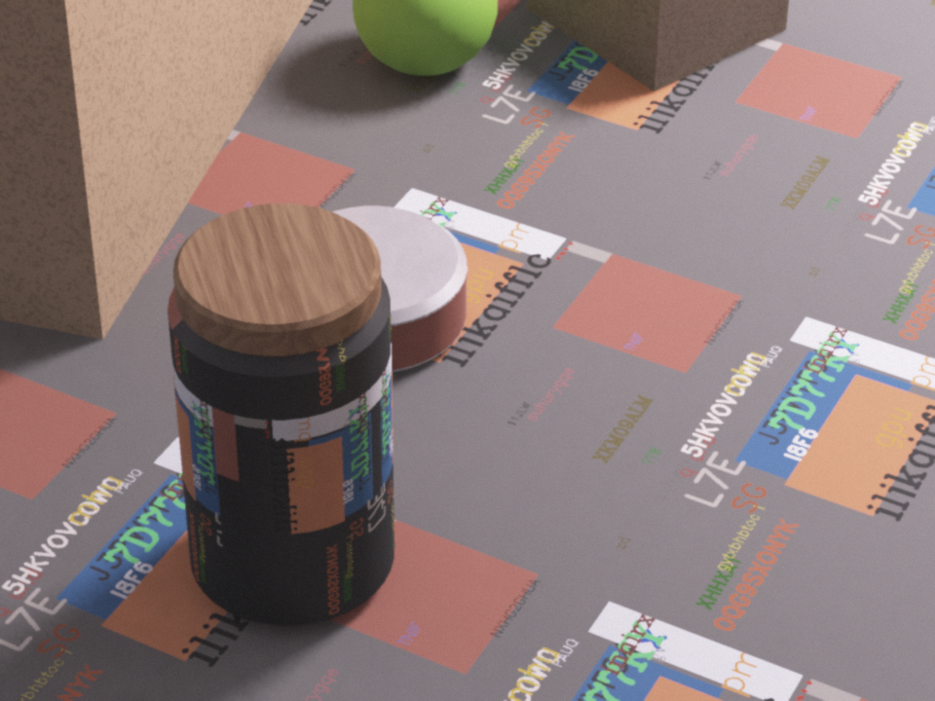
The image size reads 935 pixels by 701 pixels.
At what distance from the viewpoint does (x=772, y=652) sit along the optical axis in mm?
982

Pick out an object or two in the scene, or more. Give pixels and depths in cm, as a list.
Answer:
- jar (284,412): 91.3 cm

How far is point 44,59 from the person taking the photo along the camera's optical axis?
103.5cm

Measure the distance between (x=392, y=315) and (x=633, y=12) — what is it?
0.262 metres

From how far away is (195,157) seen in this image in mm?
1204

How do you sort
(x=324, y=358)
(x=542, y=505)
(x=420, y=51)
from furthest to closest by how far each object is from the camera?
(x=420, y=51), (x=542, y=505), (x=324, y=358)

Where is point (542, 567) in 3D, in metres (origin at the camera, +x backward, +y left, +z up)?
(-1.018, -0.030, -0.087)

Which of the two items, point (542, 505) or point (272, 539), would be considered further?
point (542, 505)

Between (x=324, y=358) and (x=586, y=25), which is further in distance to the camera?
(x=586, y=25)

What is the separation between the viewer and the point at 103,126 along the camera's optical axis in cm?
108.0

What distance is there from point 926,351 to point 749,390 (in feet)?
0.281

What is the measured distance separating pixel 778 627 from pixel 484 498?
0.447 feet

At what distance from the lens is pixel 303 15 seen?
1.332 m

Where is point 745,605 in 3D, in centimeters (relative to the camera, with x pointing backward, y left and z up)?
(-100.2, -11.0, -10.1)

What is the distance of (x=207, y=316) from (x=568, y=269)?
0.995 ft

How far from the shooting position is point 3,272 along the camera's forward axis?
1117 millimetres

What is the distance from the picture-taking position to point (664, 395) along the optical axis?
109.9 cm

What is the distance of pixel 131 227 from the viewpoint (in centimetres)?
113.6
